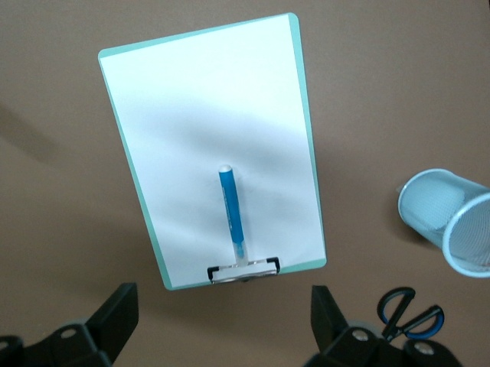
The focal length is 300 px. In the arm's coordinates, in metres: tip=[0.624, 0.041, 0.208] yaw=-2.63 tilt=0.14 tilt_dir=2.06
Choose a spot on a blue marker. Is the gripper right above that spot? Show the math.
Blue marker: at (227, 179)
Spot straight below the gripper: (236, 193)
Gap right in the image ~ -0.012 m
Gap up in the image ~ 0.018 m
Image right, in the arm's axes = (cos(yaw), sin(yaw)) = (cos(-2.63), sin(-2.63)) = (-0.872, -0.490)
Image up, in the arm's axes = (-sin(yaw), cos(yaw)) = (0.490, -0.872)
Move = gap right * image right + gap up * image up = -0.012 * (-0.872, -0.490) + 0.018 * (0.490, -0.872) = (0.019, -0.010) m
Goal = tip + move = (0.624, 0.041) + (0.019, -0.010) = (0.643, 0.031) m
Length of the move = sqrt(0.019**2 + (-0.010)**2) = 0.021 m
Lined up (within 0.02 m)? 0.021 >= 0.02, so no
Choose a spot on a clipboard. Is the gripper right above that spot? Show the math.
Clipboard: at (204, 99)
Spot straight below the gripper: (236, 193)
Gap right in the image ~ -0.035 m
Gap up in the image ~ 0.109 m
Image right, in the arm's axes = (cos(yaw), sin(yaw)) = (cos(-2.63), sin(-2.63)) = (-0.872, -0.490)
Image up, in the arm's axes = (-sin(yaw), cos(yaw)) = (0.490, -0.872)
Move = gap right * image right + gap up * image up = -0.035 * (-0.872, -0.490) + 0.109 * (0.490, -0.872) = (0.084, -0.078) m
Goal = tip + move = (0.624, 0.041) + (0.084, -0.078) = (0.708, -0.037) m
Length of the move = sqrt(0.084**2 + (-0.078)**2) = 0.115 m
Lined up (within 0.02 m)? 0.115 >= 0.02, so no
